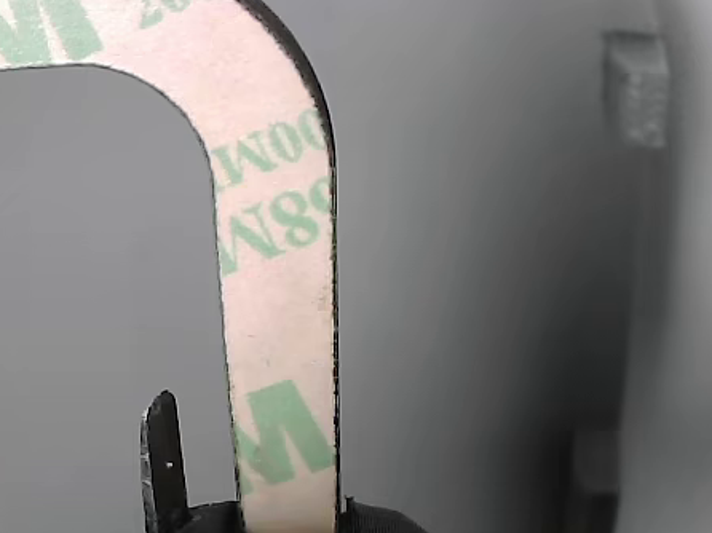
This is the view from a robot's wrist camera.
> Report the depth value at the surface at <88, 311>. Round it. Tell me briefly.
Around 0.22 metres.
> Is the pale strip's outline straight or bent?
The pale strip is bent, with a rounded corner.
> How far does the camera sit from the surface at <75, 166>? Round it. Answer in a sentence.
It's about 0.20 metres away.
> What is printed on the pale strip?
Green letters and numbers
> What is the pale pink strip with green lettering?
Adhesive tape backing
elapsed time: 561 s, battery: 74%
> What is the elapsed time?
The elapsed time is 561 s.
> Please identify which of the surface at <88, 262> and the surface at <610, 221> is nearest the camera. Answer in a sentence.
That's the surface at <610, 221>.
